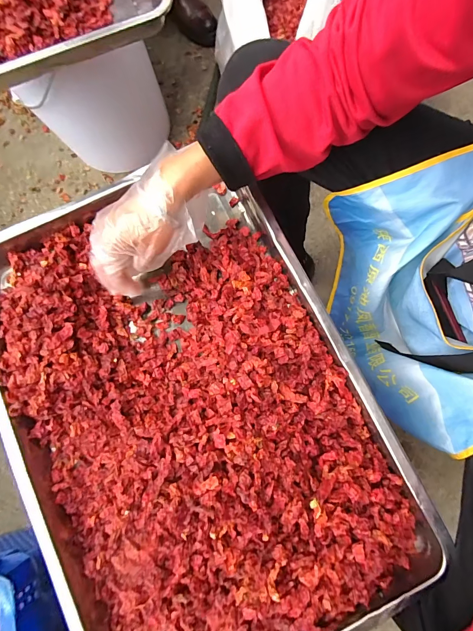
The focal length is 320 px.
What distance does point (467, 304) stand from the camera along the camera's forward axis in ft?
1.225

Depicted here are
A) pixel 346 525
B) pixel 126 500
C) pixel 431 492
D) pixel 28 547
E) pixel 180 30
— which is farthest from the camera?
pixel 180 30

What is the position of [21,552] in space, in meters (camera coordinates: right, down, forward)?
(-0.332, 0.376, 0.570)

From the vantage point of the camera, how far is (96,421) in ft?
1.332

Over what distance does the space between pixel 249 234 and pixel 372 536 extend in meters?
0.384

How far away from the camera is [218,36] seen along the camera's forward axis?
0.866m

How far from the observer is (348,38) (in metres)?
0.259

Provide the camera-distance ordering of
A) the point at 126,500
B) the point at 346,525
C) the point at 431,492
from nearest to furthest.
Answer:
the point at 346,525, the point at 126,500, the point at 431,492

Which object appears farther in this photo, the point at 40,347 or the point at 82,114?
the point at 82,114

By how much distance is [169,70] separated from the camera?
38.42 inches

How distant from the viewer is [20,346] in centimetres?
41.5

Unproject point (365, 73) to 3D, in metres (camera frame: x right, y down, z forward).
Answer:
(0.113, -0.207, 0.261)

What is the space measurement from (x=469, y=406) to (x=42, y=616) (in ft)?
2.157

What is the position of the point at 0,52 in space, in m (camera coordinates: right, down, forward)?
(-0.343, -0.393, 0.531)

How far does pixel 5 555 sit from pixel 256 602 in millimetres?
467

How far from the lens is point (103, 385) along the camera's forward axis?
0.411m

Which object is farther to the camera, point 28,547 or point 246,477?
point 28,547

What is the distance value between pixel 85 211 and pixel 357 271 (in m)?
0.416

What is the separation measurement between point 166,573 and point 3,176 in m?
1.069

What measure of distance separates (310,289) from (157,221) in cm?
18.6

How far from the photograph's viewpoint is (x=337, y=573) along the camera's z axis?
321 mm

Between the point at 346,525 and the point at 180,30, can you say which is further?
the point at 180,30

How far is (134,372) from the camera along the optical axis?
0.417 meters
